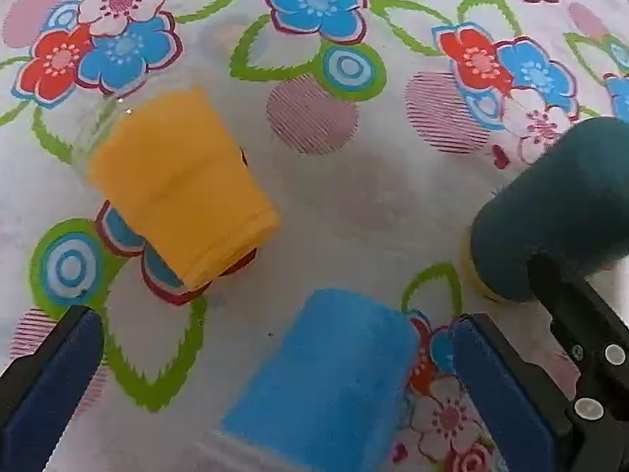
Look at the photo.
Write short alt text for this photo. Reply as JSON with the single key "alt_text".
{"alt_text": "A robot gripper above three colourful cup-like objects on a flowery cloth"}

Is the breadth of the orange cup at (x=185, y=182) smaller than 2.9 centimetres? Return a boolean.
False

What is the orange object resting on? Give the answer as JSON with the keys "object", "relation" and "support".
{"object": "orange object", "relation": "on", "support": "floral-patterned cloth"}

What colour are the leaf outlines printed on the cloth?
Bright green

